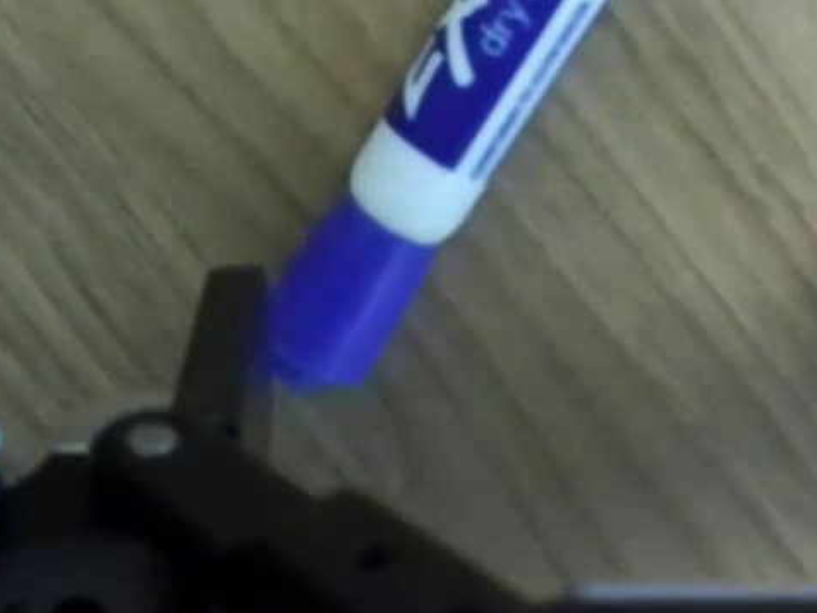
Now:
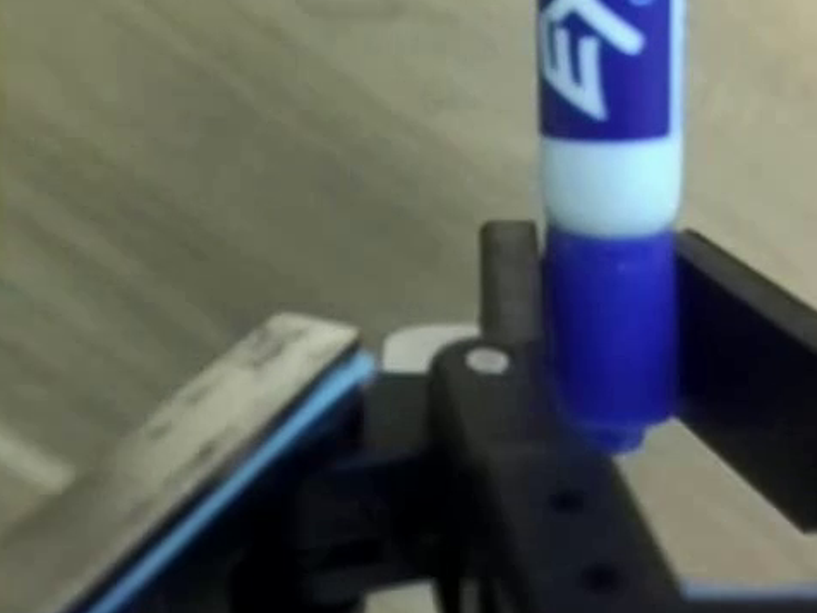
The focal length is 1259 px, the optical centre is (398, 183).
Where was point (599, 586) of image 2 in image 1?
on the gripper
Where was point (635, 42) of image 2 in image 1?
moved
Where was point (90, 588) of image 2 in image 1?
on the gripper
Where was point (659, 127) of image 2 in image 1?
moved
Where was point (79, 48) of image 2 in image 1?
out of view
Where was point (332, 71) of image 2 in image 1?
out of view
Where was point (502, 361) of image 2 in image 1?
on the gripper
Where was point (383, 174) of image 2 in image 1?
out of view
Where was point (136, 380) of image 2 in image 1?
out of view
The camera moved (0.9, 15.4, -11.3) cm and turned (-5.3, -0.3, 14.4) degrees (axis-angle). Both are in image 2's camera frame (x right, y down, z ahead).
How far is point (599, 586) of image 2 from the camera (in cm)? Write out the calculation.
In image 1: it moves with the camera, so can't triangulate
Depth by eye ≈ 8.7 cm
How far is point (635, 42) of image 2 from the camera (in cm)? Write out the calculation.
In image 1: it moved, so can't triangulate
Depth by eye ≈ 14.8 cm
